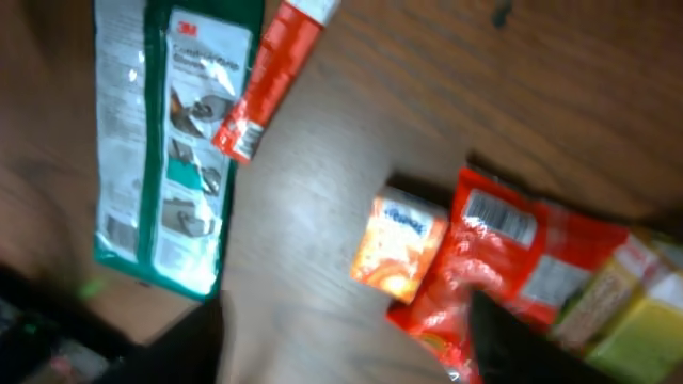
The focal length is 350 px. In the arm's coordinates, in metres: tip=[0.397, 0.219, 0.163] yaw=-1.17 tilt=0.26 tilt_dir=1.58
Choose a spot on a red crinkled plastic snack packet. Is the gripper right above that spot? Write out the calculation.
Red crinkled plastic snack packet: at (525, 249)
Going straight down, the gripper lands at: (396, 165)
Gap right in the image ≈ 0.086 m
Gap up in the image ≈ -0.040 m
Image right, in the arm's axes = (cos(yaw), sin(yaw)) = (cos(-1.17), sin(-1.17)) = (0.390, -0.921)
Image up, in the arm's axes = (-sin(yaw), cos(yaw)) = (0.921, 0.390)
Move = gap right * image right + gap up * image up = 0.086 * (0.390, -0.921) + (-0.040) * (0.921, 0.390) = (-0.003, -0.095) m
Target = tip + move = (0.397, 0.219) + (-0.003, -0.095) = (0.394, 0.124) m
Distance to move = sqrt((-0.003)^2 + (-0.095)^2) = 0.095 m
Lined up (within 0.02 m)? 0.095 >= 0.02, so no
